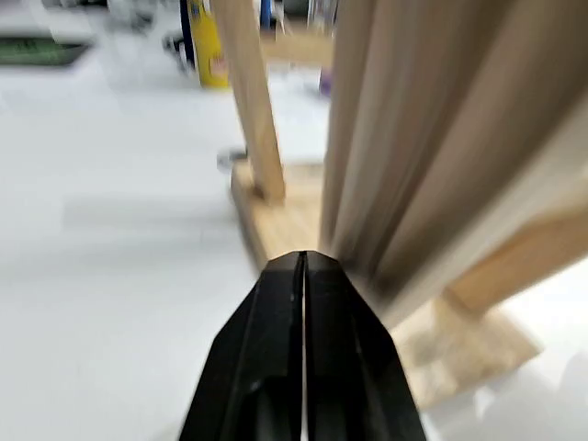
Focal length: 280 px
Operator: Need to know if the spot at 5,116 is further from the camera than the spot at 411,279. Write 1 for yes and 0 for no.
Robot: 1
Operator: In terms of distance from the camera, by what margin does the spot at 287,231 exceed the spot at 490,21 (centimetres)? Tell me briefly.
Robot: It's 17 cm farther away.
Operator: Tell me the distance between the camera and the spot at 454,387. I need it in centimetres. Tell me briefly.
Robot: 16 cm.
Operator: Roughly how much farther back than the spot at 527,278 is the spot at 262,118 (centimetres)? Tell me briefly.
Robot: The gap is 4 cm.
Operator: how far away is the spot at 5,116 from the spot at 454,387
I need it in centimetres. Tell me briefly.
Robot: It comes to 54 cm.
